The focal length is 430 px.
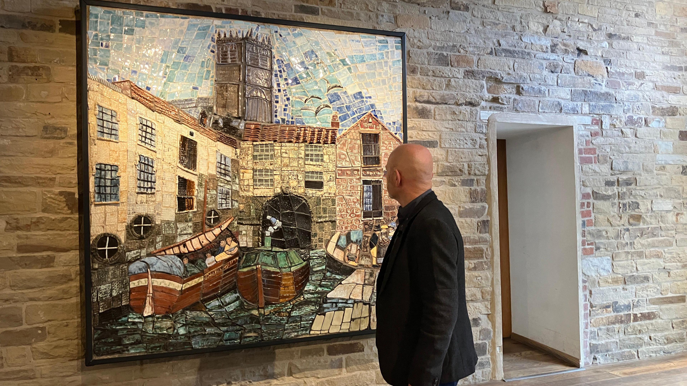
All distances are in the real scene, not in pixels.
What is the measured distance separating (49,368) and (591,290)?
12.5ft

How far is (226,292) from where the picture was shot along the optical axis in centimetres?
258

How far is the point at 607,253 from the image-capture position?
11.8ft

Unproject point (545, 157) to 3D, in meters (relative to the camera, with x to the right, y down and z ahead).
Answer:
(1.79, -0.31, 3.85)

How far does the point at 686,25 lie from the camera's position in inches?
151

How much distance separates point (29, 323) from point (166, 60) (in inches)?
64.4

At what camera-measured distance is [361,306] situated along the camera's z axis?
9.30ft

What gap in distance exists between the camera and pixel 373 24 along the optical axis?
301cm

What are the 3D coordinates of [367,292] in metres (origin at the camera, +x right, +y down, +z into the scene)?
(0.16, 0.66, 2.86)

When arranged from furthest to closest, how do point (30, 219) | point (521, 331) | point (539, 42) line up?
1. point (521, 331)
2. point (539, 42)
3. point (30, 219)

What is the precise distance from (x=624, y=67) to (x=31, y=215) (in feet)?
14.5

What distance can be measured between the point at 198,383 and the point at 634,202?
3656mm

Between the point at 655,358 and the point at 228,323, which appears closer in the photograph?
the point at 228,323

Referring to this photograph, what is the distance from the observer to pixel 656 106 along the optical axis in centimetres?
375

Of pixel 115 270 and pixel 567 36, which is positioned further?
pixel 567 36

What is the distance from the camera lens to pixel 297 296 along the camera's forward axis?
271 cm

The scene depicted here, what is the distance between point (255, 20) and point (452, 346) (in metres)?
2.14

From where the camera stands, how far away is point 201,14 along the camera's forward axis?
8.44 feet

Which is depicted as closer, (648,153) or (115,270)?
(115,270)

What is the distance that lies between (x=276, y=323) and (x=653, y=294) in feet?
10.5

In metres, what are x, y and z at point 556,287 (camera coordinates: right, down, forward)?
(1.82, 0.81, 3.72)

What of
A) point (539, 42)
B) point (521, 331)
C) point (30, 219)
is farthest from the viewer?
point (521, 331)

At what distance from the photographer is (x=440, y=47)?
3.16 m
